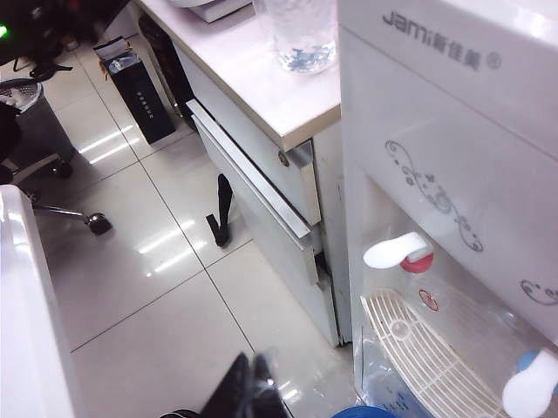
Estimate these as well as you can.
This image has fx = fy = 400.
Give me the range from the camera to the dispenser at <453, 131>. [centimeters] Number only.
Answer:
19.7
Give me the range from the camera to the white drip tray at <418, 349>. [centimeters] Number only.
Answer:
43.8
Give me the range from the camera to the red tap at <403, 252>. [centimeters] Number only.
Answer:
27.0
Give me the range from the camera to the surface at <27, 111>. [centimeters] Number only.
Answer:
144.8
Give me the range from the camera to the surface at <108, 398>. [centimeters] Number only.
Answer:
104.5
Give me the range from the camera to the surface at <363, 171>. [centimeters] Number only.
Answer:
30.4
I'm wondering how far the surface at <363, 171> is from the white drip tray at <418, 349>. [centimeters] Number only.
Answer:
24.4
